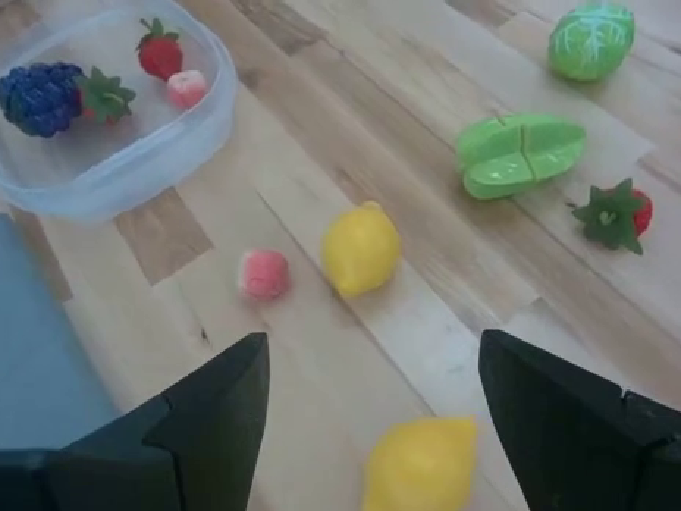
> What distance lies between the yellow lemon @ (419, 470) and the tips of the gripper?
roughly 115mm
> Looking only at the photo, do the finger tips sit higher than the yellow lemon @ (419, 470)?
yes
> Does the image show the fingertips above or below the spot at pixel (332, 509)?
above
